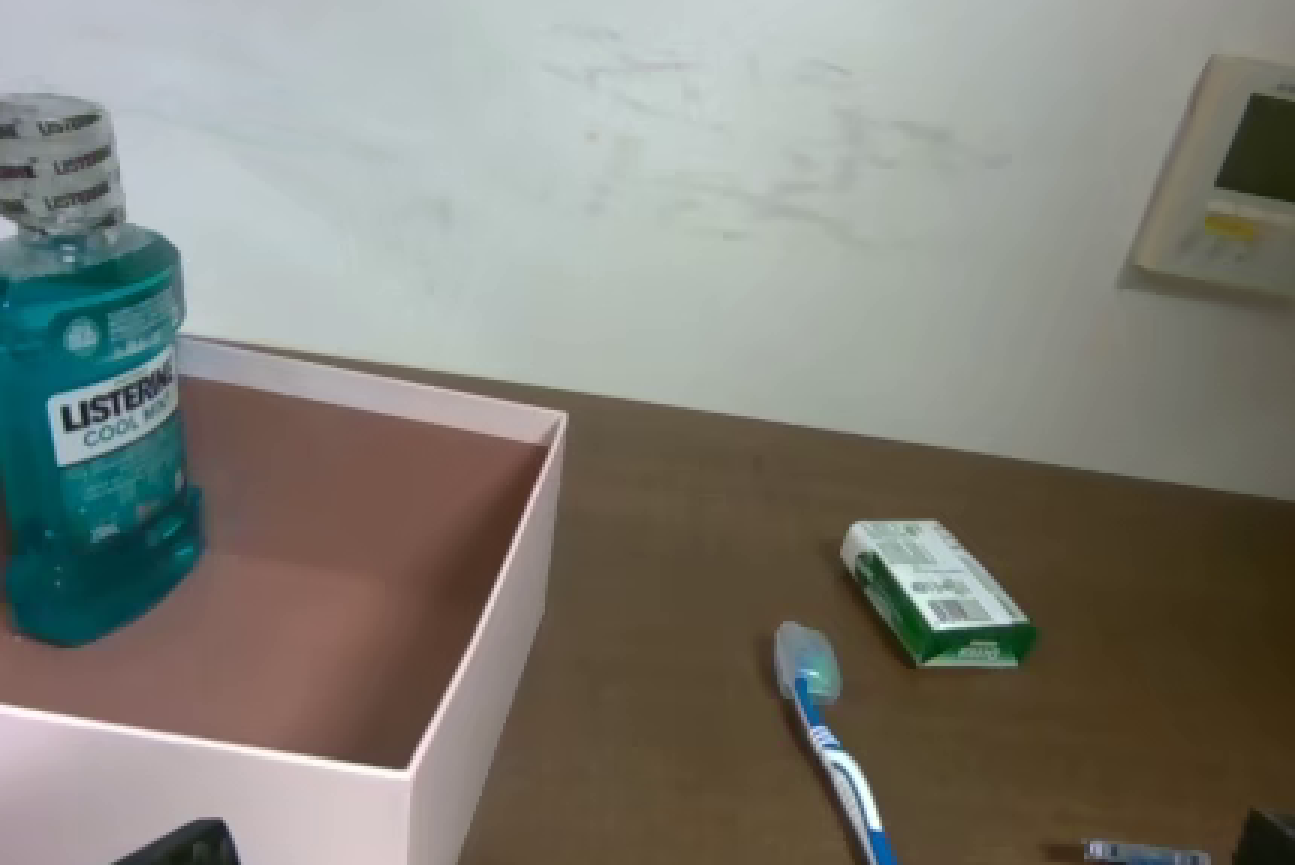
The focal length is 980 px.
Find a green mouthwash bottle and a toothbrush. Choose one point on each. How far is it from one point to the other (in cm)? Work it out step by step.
Green mouthwash bottle: at (64, 293), depth ≈ 28.5 cm
Toothbrush: at (805, 658), depth ≈ 39.6 cm
Difference across the image ≈ 25.9 cm
Depth difference = 39.6 - 28.5 = 11.1 cm
Distance = sqrt(difference across the image^2 + depth difference^2) = sqrt(25.9^2 + 11.1^2) = 28.2 cm
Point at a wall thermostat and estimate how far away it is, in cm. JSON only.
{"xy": [1281, 170], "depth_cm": 58.1}
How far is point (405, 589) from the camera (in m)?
0.40
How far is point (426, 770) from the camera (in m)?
0.22
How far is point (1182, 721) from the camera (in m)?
0.44
